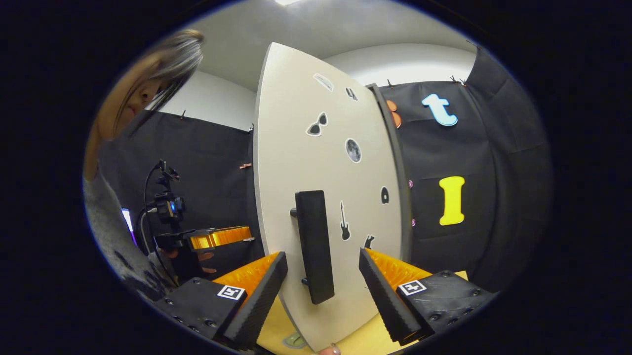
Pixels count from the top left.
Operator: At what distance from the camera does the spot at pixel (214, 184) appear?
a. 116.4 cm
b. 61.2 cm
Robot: a
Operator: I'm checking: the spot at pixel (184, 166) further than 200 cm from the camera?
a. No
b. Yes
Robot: a
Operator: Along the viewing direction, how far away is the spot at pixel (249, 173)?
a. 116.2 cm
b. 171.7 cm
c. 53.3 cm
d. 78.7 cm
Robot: a
